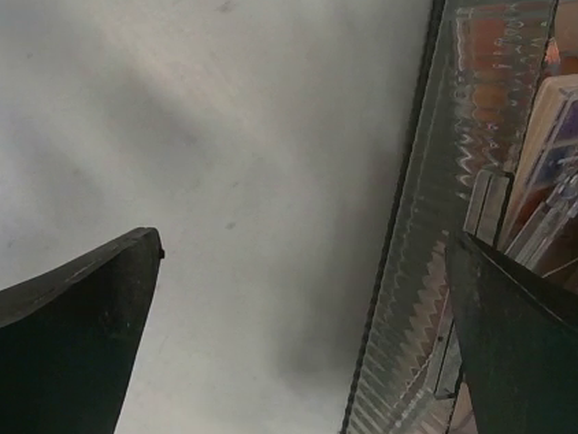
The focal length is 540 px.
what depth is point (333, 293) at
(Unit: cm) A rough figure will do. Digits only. 26
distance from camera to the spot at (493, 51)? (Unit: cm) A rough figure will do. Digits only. 15
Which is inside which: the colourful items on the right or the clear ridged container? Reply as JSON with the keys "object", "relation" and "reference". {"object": "colourful items", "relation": "in", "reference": "clear ridged container"}
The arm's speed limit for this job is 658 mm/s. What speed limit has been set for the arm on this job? 658 mm/s
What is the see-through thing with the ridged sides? A clear plastic container
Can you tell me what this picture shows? Two dark gripper fingers reach over a pale, smudged surface, with a clear ridged plastic container holding various items along the right side.
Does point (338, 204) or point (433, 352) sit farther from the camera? point (338, 204)
